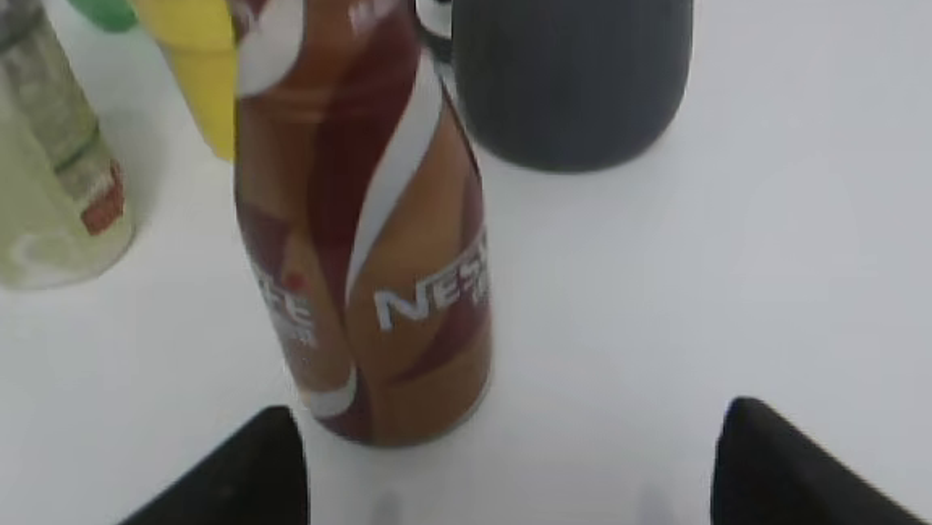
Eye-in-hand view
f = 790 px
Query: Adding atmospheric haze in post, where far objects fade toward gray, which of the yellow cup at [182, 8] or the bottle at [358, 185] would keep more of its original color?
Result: the bottle
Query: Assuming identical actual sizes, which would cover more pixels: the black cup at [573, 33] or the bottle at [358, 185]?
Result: the bottle
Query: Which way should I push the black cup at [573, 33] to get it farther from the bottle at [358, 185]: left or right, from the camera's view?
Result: right
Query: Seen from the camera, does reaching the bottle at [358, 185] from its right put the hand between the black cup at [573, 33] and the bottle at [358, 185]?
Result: yes
